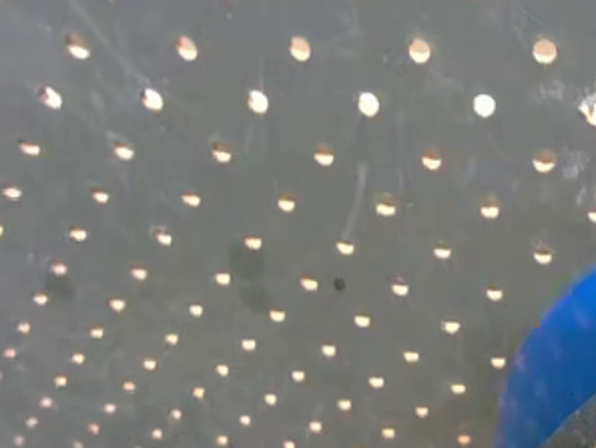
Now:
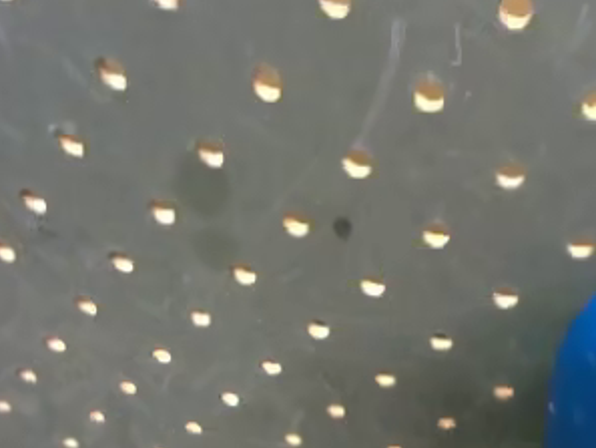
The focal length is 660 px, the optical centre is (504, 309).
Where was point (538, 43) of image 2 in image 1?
[448, 176]
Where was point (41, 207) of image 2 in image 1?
[142, 275]
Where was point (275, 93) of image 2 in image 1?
[291, 205]
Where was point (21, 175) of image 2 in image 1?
[130, 256]
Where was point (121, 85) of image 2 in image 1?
[196, 202]
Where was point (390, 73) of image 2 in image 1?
[360, 193]
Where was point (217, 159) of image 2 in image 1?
[256, 244]
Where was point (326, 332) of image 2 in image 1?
[333, 350]
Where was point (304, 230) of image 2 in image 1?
[314, 285]
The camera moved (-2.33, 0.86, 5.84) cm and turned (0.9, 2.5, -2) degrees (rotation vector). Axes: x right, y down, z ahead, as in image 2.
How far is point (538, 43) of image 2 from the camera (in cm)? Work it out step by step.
In image 1: (448, 176)
Lens distortion: small
Without the rotation = (448, 176) rotated by (-0.9, -2.5, 2) degrees = (424, 184)
Shift in y = 184 - 43 = 141 px
Pixels from centre = 184 - 309 = -125 px
Depth = (focal length · move down - pixels from centre · move ahead) / shift = (660 · 0.86 - (-125) · 5.84) / 141 = (567.6 - (-730)) / 141 = 1297.6 / 141 = 9.2 cm
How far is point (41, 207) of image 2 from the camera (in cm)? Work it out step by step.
In image 1: (142, 275)
Lens distortion: small
Without the rotation = (142, 275) rotated by (-0.9, -2.5, 2) degrees = (105, 271)
Shift in x = 105 - 41 = 64 px
Pixels from centre = 105 - 504 = -399 px
Depth = (focal length · move right - pixels from centre · move ahead) / shift = (660 · (-2.33) - (-399) · 5.84) / 64 = (-1537.8 - (-2330.16)) / 64 = 792.36 / 64 = 12.4 cm
